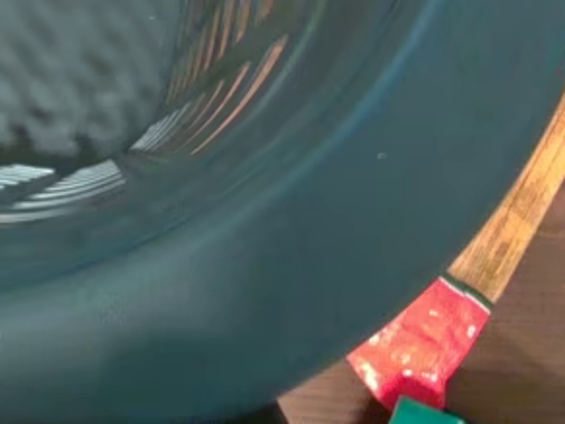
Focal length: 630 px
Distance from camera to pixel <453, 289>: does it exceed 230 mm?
yes
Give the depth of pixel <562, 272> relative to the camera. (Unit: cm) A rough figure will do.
38 cm
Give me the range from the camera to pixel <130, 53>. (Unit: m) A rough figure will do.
0.30 m
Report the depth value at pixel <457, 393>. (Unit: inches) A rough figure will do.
14 in
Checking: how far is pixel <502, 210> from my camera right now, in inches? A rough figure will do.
13 in
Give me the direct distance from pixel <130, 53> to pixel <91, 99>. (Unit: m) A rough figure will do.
0.03 m
